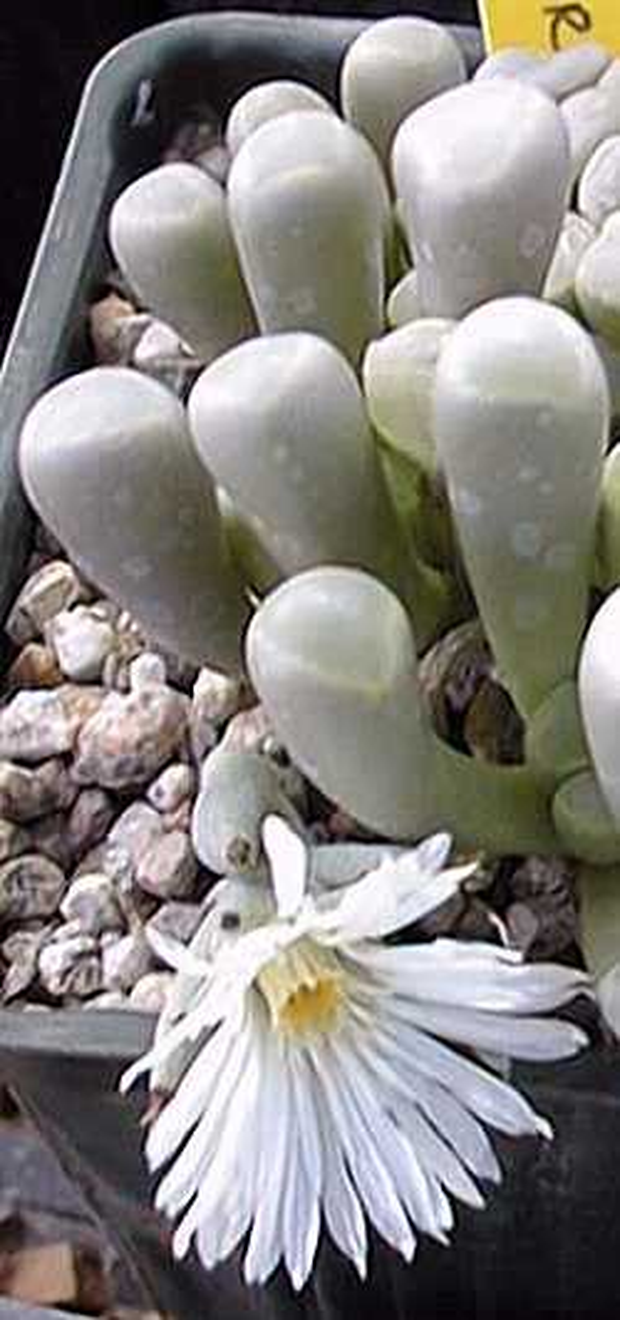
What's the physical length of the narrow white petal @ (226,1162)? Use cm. around 1.3 cm
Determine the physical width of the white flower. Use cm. That'd be about 2.7 cm.
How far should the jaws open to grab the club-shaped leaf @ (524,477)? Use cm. That'd be about 0.8 cm.
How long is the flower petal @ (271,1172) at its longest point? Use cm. It measures roughly 1.4 cm.
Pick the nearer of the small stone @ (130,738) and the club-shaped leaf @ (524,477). Closer: the club-shaped leaf
